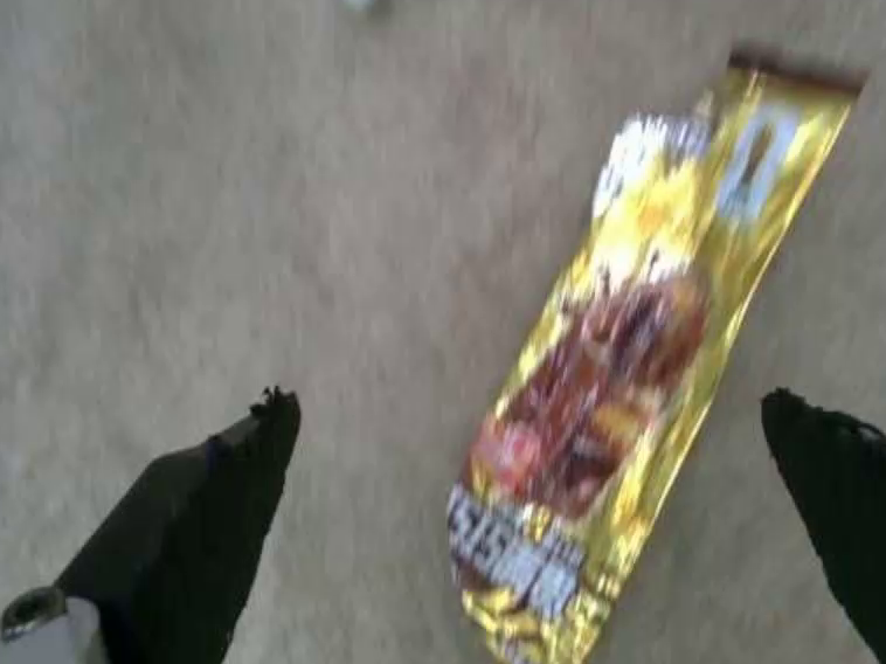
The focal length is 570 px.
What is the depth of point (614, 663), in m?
0.216
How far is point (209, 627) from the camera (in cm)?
8.7
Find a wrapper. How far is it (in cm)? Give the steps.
Position in the image: (586, 438)
Edges: (533, 330), (706, 411)
Size in pixels = √((706 − 533)² + (411 − 330)²) = 191 px
Actual size ≈ 6.9 cm
Distance from the camera = focal length × actual size ÷ size in pixels = 570 × 6.9 ÷ 191 = 20.6 cm
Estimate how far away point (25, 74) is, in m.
0.316
